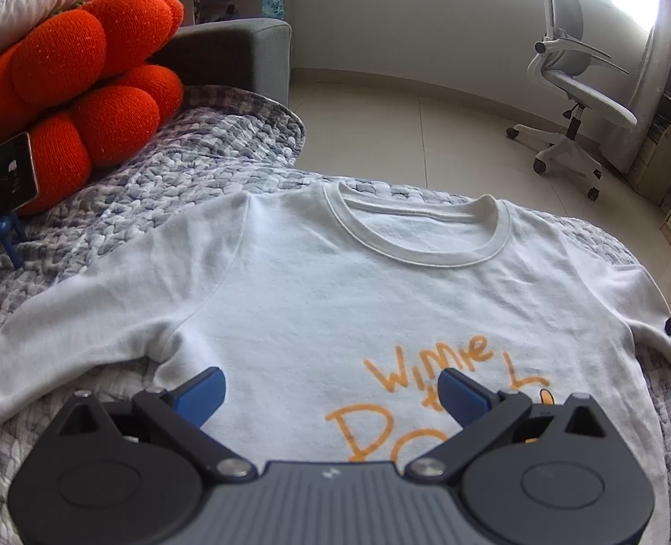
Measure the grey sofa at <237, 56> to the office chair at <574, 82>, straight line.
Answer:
137.0cm.
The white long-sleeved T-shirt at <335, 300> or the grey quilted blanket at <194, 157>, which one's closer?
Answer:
The white long-sleeved T-shirt.
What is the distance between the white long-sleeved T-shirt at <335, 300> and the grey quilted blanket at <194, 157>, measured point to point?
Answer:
27.2cm.
